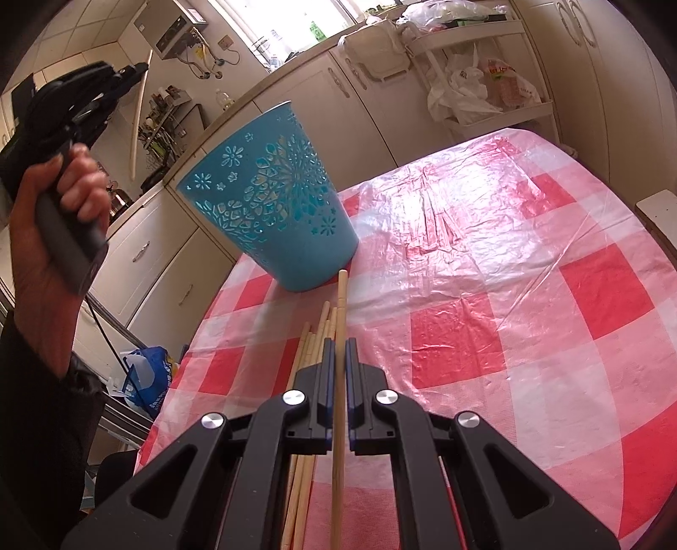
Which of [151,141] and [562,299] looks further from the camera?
[151,141]

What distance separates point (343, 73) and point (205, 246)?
1.18m

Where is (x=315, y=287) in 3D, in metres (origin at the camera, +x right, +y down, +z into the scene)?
(-0.024, 0.004, 0.257)

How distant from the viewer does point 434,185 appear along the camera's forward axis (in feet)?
0.88

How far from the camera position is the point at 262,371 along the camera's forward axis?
211 millimetres

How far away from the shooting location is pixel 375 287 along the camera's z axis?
211mm

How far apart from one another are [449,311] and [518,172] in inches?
7.00

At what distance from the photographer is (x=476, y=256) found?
0.570ft

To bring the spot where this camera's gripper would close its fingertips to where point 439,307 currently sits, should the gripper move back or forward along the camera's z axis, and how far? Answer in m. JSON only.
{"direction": "forward", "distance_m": 0.035}

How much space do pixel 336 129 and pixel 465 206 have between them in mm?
874

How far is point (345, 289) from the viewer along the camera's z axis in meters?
0.17

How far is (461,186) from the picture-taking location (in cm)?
24.0

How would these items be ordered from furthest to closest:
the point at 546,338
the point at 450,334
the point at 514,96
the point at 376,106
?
the point at 376,106, the point at 514,96, the point at 450,334, the point at 546,338

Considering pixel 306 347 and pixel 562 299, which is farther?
pixel 306 347

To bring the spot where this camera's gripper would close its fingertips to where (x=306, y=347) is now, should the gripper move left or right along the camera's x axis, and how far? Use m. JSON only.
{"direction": "left", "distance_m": 0.029}

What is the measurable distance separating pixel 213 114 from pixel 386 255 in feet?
5.83

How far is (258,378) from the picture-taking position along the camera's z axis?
207mm

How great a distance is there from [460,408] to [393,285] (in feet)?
0.36

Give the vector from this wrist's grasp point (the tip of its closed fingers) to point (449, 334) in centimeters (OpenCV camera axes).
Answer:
(6.5, -0.6, 1.8)

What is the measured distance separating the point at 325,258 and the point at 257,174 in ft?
0.33

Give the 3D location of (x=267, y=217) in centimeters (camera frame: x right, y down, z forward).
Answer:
(-5.9, -5.3, 20.0)

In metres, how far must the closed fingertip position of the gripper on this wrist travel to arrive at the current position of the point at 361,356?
0.05

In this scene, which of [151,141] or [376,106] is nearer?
[376,106]

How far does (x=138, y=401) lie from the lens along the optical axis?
52.7cm

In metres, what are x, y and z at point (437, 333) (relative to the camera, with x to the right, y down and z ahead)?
(0.060, 0.031, 0.153)

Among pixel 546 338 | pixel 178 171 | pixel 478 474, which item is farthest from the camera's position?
pixel 178 171

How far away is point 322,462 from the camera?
12.7cm
